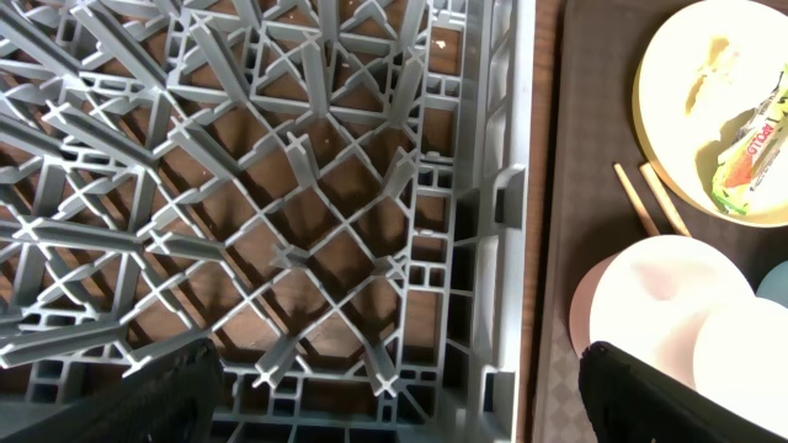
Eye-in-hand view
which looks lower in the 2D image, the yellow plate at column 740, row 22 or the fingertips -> the fingertips
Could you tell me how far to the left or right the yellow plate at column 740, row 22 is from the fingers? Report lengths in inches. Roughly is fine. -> right: 11 inches
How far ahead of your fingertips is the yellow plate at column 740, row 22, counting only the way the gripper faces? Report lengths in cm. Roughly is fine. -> about 29 centimetres
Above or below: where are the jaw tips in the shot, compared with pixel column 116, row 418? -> above
